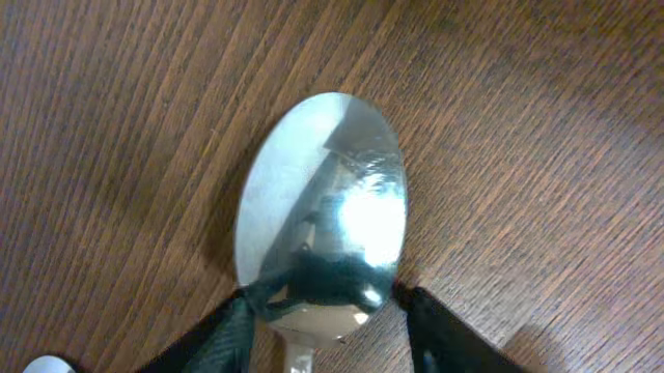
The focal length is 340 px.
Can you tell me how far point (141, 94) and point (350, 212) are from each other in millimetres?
68

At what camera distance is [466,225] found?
0.091 meters

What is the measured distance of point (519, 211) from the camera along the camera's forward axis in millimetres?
88

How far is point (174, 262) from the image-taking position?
108 millimetres

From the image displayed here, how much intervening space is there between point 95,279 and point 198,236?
0.044 m

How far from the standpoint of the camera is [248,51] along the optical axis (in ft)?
0.286

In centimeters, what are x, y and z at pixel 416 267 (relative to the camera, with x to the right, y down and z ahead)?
(2.4, 2.3, 9.7)

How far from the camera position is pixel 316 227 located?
8.5cm

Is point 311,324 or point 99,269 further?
point 99,269

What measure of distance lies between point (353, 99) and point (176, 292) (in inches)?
3.32

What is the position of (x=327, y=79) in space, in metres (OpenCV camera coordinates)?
(-0.001, -0.028, 0.086)

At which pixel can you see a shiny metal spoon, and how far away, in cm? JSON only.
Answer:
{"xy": [323, 208], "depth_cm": 8.4}

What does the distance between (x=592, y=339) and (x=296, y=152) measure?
0.099 meters

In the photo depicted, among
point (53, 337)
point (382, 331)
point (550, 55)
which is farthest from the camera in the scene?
point (53, 337)

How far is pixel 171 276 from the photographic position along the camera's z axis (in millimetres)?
109

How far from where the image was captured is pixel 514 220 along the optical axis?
0.293 feet

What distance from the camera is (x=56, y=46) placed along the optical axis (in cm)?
9.5

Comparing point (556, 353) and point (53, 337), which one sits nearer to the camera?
point (556, 353)
